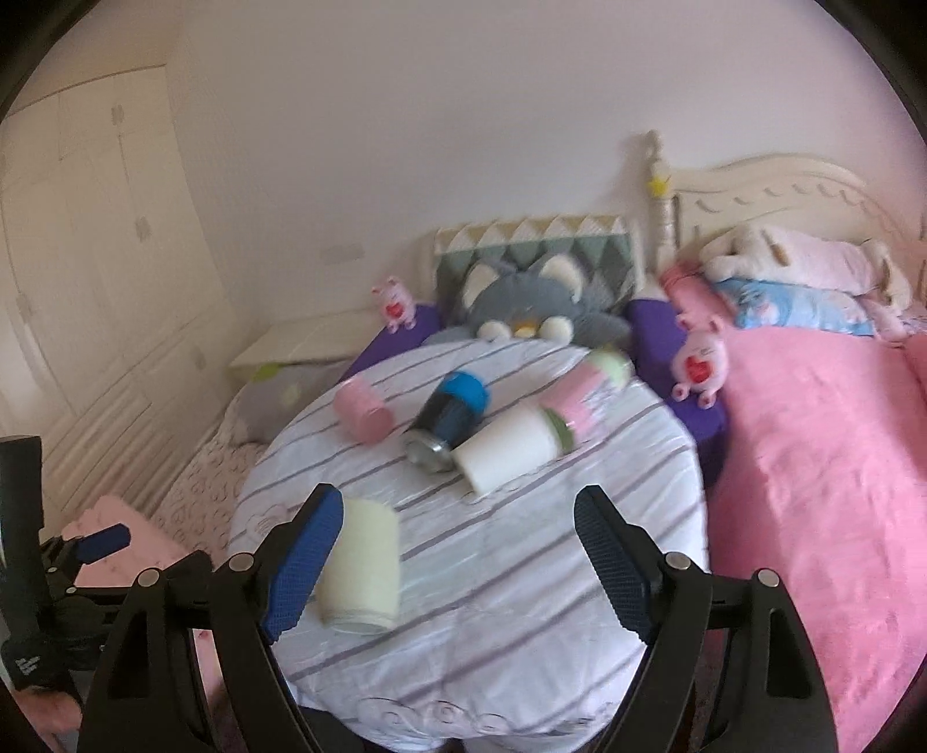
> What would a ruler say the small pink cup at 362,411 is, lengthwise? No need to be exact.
around 9 cm
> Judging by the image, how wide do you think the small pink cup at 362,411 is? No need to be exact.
around 6 cm
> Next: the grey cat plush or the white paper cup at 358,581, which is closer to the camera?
the white paper cup
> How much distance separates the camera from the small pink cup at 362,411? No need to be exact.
around 43 cm
